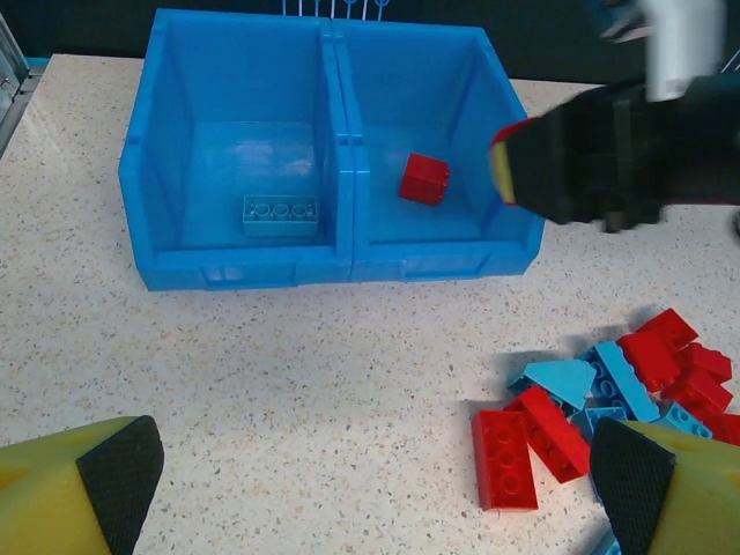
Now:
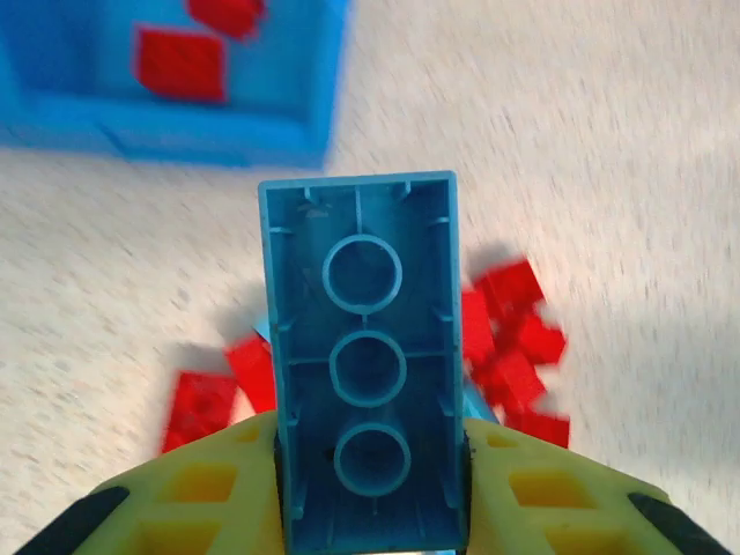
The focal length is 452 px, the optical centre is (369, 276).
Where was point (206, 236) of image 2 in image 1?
[452, 327]
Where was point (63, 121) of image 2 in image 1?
[385, 257]
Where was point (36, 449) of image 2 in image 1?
[390, 487]
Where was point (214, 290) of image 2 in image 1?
[470, 362]
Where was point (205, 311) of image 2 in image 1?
[468, 377]
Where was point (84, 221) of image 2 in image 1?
[374, 327]
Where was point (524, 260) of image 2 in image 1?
[671, 311]
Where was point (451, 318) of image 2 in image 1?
moved
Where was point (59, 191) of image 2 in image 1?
[353, 310]
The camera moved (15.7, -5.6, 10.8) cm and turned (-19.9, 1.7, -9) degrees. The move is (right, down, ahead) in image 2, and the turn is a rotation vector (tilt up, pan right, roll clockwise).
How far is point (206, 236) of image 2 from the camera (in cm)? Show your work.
Match in image 1: (452, 327)
Lens distortion: small
Corrected for the turn = (452, 327) rotated by (19.9, -1.7, 9) degrees = (443, 180)
Shift in x = 443 - 206 = 237 px
Pixels from centre = 443 - 369 = 74 px
Depth = (focal length * move right - pixels from centre * move ahead) / shift = (452 * 15.7 - 74 * 10.8) / 237 = (7096.4 - 799.2) / 237 = 6297.2 / 237 = 26.6 cm
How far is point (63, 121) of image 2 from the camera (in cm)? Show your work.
Match in image 1: (385, 257)
Lens distortion: small
Corrected for the turn = (385, 257) rotated by (19.9, -1.7, 9) degrees = (388, 93)
Shift in x = 388 - 63 = 325 px
Pixels from centre = 388 - 369 = 19 px
Depth = (focal length * move right - pixels from centre * move ahead) / shift = (452 * 15.7 - 19 * 10.8) / 325 = (7096.4 - 205.2) / 325 = 6891.2 / 325 = 21.2 cm
